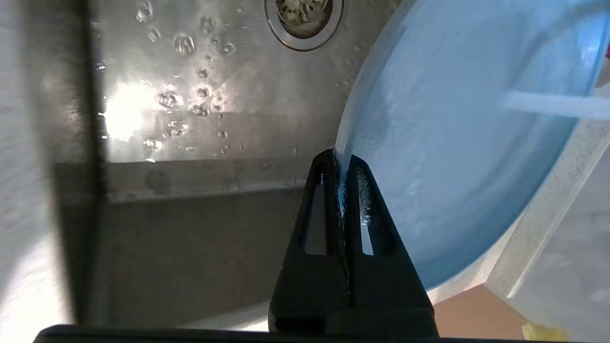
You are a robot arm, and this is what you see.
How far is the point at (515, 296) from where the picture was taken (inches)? 22.8 inches
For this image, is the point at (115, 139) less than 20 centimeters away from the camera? no
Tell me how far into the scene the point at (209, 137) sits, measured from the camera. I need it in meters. 0.394 meters
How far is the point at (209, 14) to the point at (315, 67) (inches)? 6.2 inches
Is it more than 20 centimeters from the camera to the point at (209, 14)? yes
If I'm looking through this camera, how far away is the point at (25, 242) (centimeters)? 15.0 centimeters
